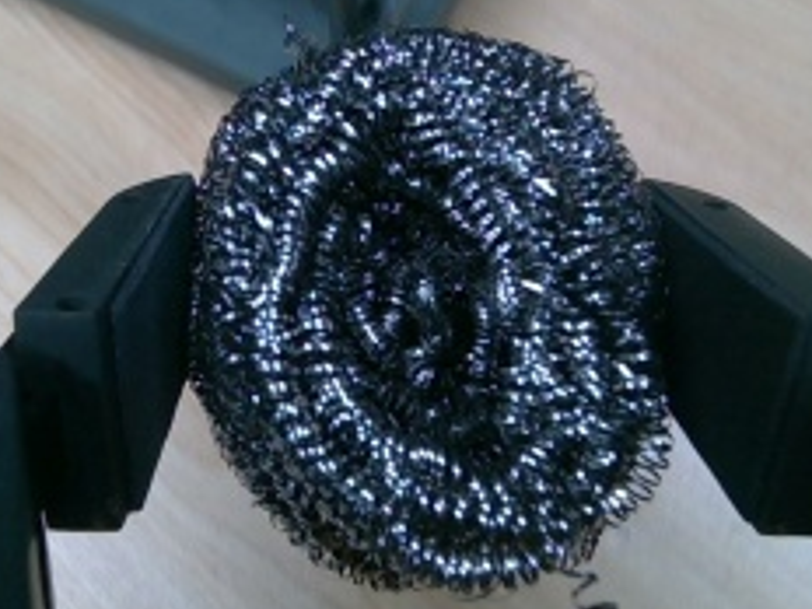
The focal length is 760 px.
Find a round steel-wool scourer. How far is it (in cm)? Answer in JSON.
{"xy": [421, 362], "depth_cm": 8.3}
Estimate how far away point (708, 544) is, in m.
0.16
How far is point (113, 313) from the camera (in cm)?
7.1
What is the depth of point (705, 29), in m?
0.21
